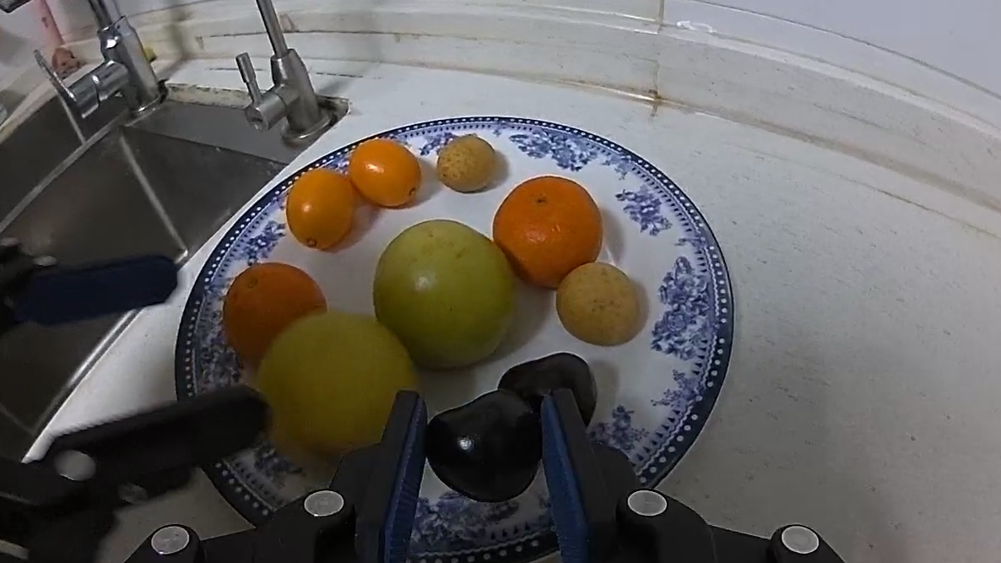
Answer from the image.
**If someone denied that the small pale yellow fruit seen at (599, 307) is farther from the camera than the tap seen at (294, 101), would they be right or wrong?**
right

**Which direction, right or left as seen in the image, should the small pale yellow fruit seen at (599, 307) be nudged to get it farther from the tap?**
right

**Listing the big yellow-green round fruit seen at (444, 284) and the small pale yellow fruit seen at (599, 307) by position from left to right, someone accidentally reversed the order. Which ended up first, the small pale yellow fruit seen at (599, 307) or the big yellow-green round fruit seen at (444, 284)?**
the small pale yellow fruit

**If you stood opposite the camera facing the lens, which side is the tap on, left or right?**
right

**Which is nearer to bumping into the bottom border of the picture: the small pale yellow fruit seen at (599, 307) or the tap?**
the small pale yellow fruit

